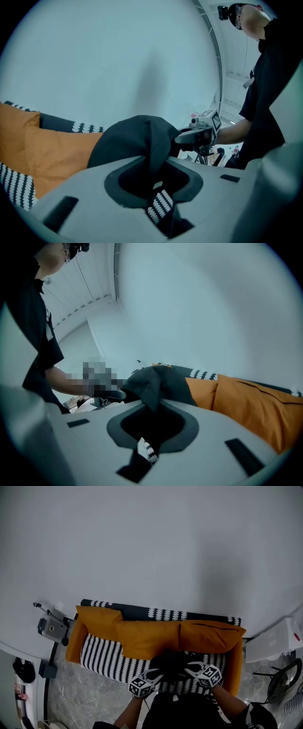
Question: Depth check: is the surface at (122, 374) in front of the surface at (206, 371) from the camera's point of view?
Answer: No

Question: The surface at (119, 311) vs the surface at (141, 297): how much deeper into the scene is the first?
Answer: 88.5 centimeters

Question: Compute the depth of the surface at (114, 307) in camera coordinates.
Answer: 153.2 centimeters

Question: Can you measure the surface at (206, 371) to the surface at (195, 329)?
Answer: 29.5 centimeters

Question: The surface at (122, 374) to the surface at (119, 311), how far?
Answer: 172.4 centimeters

